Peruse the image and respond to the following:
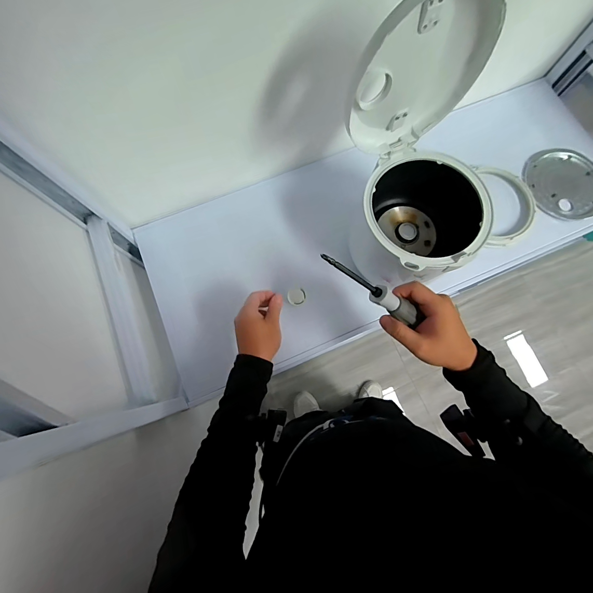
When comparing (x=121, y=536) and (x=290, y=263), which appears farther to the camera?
(x=290, y=263)

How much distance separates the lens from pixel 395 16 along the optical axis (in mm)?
309

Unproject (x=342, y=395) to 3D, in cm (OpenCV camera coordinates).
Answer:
(23.6, 51.2, 152.1)

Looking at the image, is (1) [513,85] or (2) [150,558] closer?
(2) [150,558]

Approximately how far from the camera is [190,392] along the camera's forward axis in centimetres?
58.7

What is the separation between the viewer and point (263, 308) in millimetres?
534

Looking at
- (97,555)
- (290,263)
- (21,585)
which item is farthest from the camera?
(290,263)

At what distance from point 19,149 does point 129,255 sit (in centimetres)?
35.0

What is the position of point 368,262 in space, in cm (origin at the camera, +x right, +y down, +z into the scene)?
(14.8, -6.9, 60.3)

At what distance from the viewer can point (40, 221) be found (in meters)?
0.454

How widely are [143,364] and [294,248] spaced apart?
1.177ft

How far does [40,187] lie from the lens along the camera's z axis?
45.8 centimetres

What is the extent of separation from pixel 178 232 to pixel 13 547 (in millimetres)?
537

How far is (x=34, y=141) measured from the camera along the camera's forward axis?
409 millimetres

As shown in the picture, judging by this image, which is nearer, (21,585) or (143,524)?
(21,585)

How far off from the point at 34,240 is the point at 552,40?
1179mm

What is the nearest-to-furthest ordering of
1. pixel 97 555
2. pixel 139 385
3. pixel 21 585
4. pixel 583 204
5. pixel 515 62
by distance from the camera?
pixel 21 585 → pixel 97 555 → pixel 139 385 → pixel 583 204 → pixel 515 62

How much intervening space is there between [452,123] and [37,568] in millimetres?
1261

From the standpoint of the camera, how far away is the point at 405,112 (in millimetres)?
444

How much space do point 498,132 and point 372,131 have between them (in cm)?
65.7

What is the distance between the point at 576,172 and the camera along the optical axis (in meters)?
0.714

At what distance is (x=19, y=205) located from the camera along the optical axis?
0.422 metres

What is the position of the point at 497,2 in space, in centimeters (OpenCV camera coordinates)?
(23.0, -33.6, 33.8)
